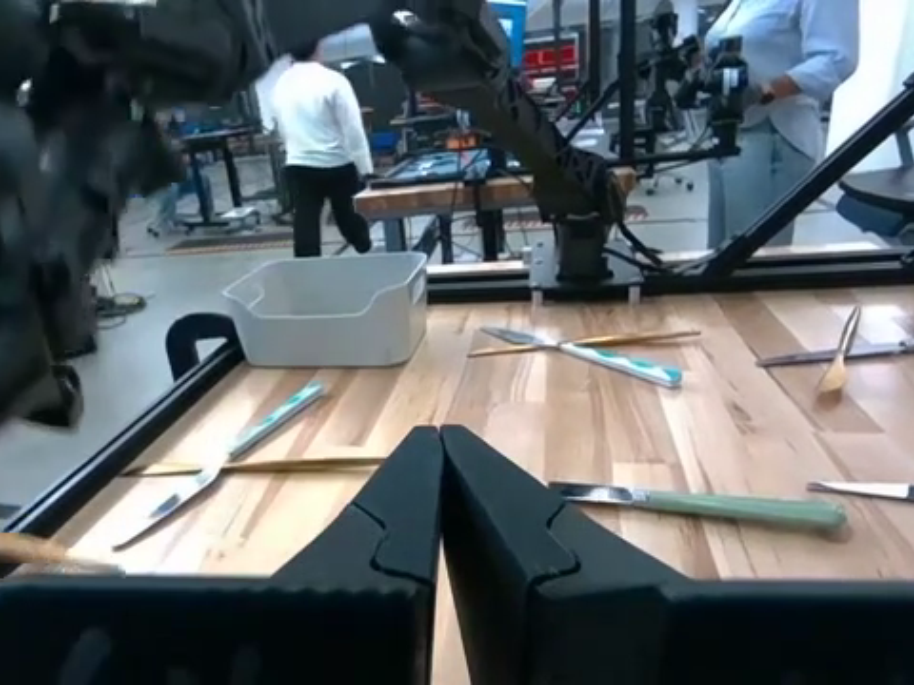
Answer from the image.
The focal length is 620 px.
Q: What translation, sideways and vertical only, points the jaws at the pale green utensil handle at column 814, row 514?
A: Right 21.6 cm / down 14.0 cm.
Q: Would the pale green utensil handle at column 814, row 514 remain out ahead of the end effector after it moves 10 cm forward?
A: Yes.
